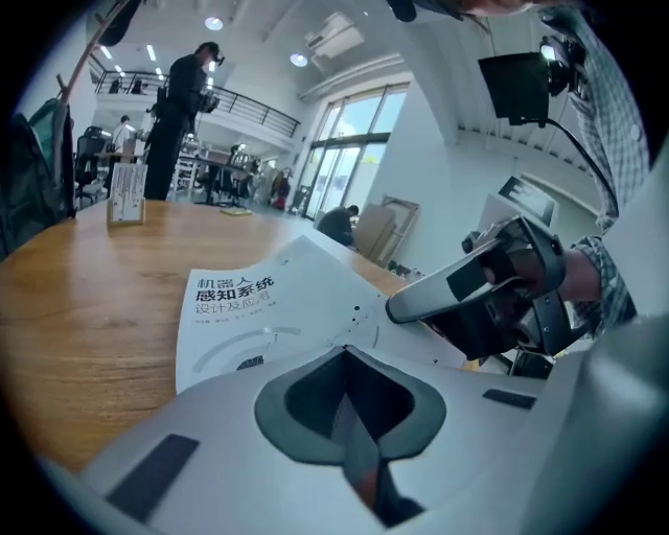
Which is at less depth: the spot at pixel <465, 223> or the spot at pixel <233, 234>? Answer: the spot at pixel <233, 234>
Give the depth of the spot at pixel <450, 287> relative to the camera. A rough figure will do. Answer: roughly 10 cm
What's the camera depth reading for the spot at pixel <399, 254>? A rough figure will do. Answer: roughly 257 cm
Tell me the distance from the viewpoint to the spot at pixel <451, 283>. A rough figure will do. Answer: roughly 10 cm
